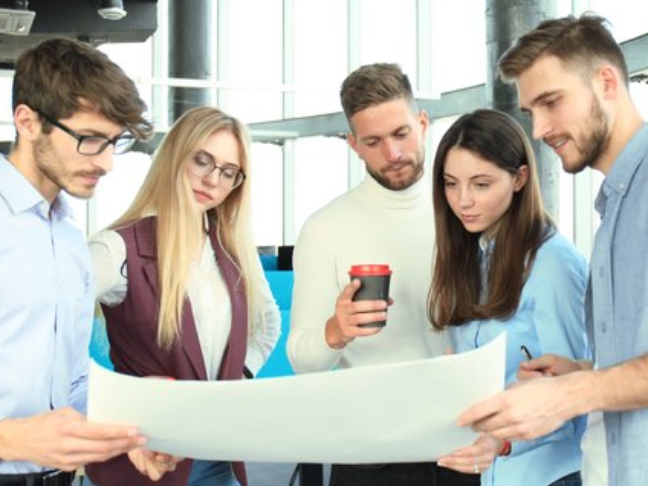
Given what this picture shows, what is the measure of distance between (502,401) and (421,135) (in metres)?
1.01

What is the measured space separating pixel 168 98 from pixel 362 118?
304 inches

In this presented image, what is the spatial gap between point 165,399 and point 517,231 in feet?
2.87

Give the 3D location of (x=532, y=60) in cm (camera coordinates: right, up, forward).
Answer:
(35, 30, 145)

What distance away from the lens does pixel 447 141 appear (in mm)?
1827

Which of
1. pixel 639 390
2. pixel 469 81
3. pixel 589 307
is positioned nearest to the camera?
pixel 639 390

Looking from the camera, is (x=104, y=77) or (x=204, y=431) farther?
(x=104, y=77)

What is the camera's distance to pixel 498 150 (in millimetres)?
1765

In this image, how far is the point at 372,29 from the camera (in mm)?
11033

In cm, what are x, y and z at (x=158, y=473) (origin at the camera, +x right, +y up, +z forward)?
(-30, -42, 159)

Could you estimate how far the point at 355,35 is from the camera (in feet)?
36.6

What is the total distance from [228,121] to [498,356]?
3.45ft

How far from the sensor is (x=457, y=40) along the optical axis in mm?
10146

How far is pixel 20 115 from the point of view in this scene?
1.50 metres

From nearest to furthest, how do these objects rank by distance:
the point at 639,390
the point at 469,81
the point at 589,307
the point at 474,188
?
the point at 639,390, the point at 589,307, the point at 474,188, the point at 469,81

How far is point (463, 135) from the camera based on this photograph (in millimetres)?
1801

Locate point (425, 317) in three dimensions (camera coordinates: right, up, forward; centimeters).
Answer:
(23, -16, 194)

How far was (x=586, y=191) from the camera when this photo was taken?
27.8 feet

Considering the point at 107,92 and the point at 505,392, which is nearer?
the point at 505,392

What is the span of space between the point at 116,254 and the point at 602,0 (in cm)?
740

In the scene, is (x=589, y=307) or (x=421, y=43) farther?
(x=421, y=43)

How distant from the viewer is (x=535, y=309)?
64.7 inches

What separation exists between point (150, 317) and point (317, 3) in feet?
33.9
